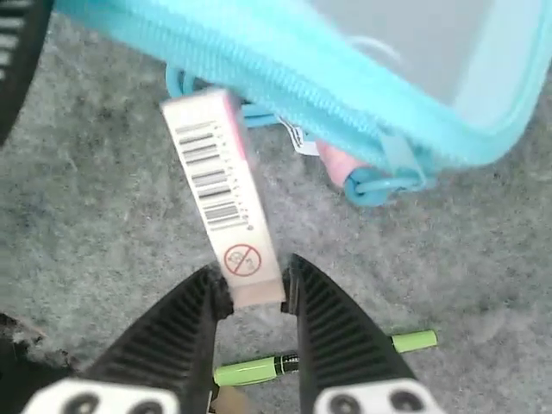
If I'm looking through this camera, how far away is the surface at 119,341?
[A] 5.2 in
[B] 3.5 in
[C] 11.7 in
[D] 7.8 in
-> B
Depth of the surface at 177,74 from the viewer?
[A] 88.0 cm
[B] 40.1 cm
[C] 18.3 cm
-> C
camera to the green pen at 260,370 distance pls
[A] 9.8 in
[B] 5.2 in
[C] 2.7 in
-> A
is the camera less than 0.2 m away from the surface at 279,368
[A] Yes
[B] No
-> B
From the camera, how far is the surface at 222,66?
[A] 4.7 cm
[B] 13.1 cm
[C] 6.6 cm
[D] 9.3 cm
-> D
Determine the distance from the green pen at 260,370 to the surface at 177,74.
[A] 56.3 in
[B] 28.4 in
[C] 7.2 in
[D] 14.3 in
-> C
